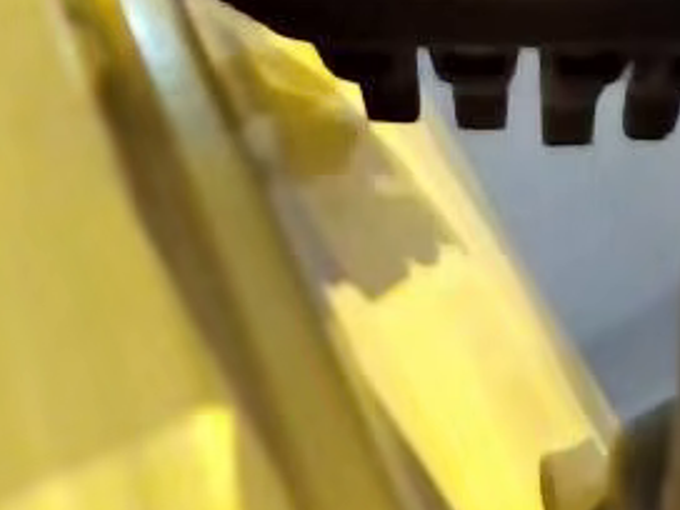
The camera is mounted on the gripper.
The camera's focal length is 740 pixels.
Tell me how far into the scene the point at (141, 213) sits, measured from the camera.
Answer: About 0.093 meters
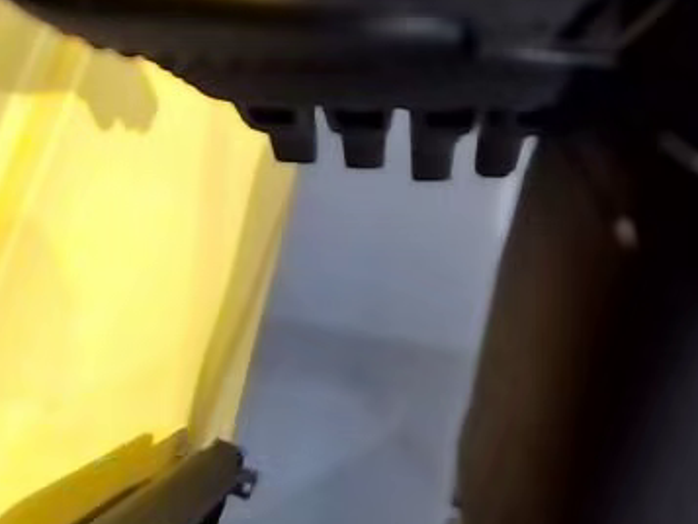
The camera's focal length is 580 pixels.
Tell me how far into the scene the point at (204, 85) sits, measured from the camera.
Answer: About 0.072 meters
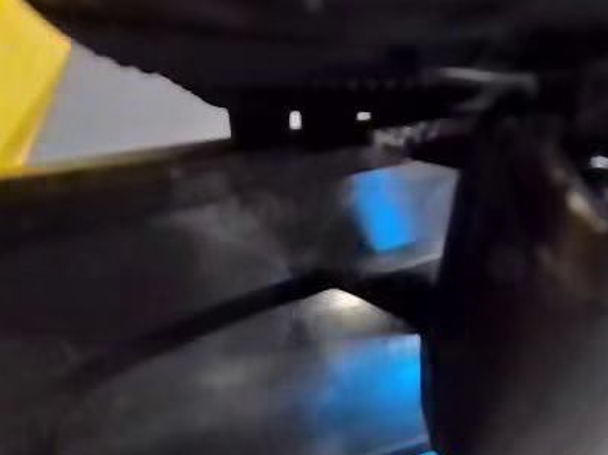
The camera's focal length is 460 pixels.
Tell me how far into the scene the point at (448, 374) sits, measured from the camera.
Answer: About 0.067 meters
